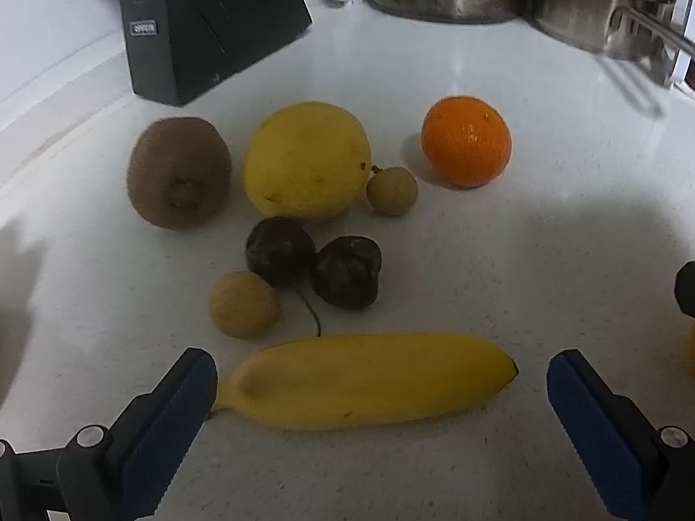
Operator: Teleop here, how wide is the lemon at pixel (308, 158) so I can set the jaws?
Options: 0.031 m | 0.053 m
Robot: 0.053 m
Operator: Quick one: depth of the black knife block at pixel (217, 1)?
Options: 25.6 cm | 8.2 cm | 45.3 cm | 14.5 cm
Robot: 25.6 cm
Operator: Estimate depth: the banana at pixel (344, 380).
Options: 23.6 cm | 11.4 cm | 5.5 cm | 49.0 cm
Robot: 11.4 cm
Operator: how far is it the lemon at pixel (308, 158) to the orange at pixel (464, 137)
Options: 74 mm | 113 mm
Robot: 74 mm
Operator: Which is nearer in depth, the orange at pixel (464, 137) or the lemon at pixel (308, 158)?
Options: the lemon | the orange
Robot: the lemon
